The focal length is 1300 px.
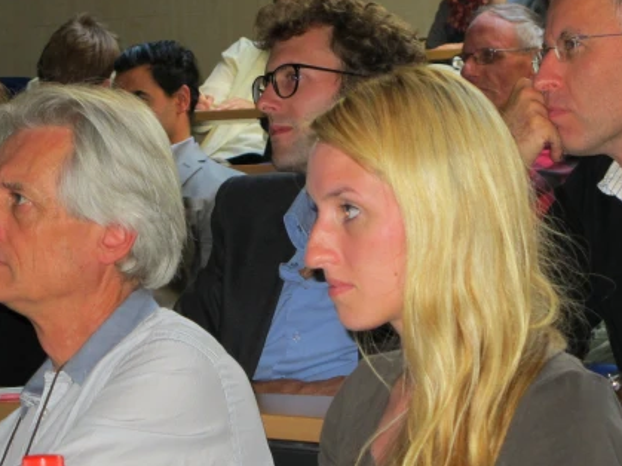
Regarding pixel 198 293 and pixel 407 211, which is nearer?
pixel 407 211

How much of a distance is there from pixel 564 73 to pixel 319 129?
1.19 m

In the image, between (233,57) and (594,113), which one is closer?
(594,113)

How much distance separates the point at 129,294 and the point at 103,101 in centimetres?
34

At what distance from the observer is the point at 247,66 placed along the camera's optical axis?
23.1 feet

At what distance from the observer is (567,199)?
283cm

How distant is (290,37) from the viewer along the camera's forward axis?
3.27 metres

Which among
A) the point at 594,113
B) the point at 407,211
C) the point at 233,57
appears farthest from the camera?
the point at 233,57

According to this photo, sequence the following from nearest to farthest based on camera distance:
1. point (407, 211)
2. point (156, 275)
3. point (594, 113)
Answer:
point (407, 211) → point (156, 275) → point (594, 113)

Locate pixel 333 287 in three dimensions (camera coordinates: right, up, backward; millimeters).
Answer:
(28, -69, -1649)

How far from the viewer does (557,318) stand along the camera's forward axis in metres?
1.65

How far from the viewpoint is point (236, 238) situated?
10.2 ft

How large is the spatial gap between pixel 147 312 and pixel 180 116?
3167 millimetres

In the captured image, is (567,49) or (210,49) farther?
(210,49)

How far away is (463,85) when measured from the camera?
164cm

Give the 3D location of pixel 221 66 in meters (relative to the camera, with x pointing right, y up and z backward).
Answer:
(-0.48, 0.90, -7.06)

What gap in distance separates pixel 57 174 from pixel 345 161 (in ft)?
2.25

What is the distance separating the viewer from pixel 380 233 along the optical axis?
1.60 m

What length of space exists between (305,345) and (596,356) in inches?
34.0

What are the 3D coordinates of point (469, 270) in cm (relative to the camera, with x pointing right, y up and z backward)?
(19, -5, -157)

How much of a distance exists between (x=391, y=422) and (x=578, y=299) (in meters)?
1.17

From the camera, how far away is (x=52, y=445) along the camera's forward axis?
1903mm

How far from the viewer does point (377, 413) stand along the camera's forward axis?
5.61ft
